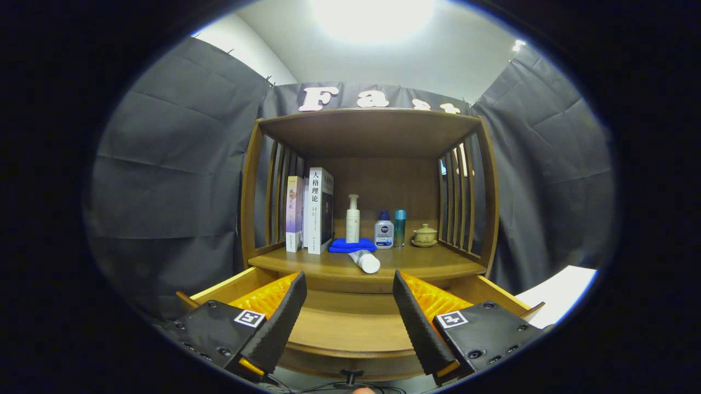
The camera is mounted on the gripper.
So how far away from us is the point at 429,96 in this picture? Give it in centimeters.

92.1 cm, roughly.

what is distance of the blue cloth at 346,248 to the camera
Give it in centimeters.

The blue cloth at 346,248 sits about 49.7 cm away.

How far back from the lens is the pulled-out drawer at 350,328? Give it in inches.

I'd say 10.1 in.

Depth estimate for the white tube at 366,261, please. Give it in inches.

The white tube at 366,261 sits about 13.1 in away.

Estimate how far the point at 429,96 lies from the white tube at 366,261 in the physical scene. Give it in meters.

approx 1.230 m

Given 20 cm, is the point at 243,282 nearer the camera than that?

No

